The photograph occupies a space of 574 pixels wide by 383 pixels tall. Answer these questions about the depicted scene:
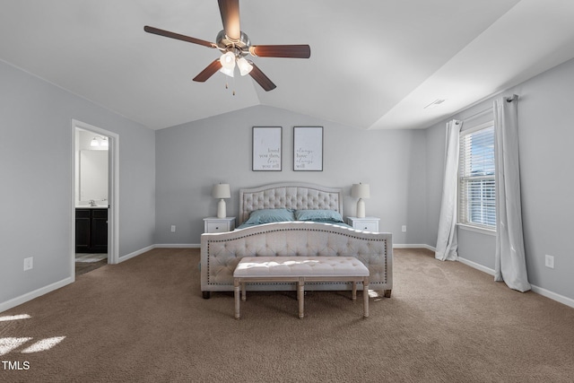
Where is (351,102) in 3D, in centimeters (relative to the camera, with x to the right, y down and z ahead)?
(98, -136, 404)

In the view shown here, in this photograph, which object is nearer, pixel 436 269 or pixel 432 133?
pixel 436 269

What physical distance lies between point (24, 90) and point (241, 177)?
3.13m

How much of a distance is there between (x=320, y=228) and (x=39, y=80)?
3.37 metres

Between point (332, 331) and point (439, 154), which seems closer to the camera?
point (332, 331)

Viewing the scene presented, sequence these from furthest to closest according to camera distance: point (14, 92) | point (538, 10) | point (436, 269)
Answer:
1. point (436, 269)
2. point (14, 92)
3. point (538, 10)

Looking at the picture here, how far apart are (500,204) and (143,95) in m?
4.86

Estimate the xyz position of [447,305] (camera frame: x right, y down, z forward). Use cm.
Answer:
(154, 109, 253)

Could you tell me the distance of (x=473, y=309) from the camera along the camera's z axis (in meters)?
2.43

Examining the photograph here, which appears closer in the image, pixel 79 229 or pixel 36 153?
pixel 36 153

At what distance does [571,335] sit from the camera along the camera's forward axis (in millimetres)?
1989

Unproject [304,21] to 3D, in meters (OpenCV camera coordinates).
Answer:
(0.16, -1.57, 2.43)

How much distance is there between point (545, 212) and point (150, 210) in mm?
5749

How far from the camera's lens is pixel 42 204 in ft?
9.37

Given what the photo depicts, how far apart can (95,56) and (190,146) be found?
251cm

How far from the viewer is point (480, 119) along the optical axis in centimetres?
373

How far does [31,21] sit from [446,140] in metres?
5.21

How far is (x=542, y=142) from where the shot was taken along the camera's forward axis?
279 cm

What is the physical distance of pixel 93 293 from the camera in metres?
2.85

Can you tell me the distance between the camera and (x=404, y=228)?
16.7ft

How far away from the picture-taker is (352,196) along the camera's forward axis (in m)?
5.00

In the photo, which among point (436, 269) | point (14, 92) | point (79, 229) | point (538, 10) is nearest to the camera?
point (538, 10)

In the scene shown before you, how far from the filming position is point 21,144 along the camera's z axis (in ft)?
8.66
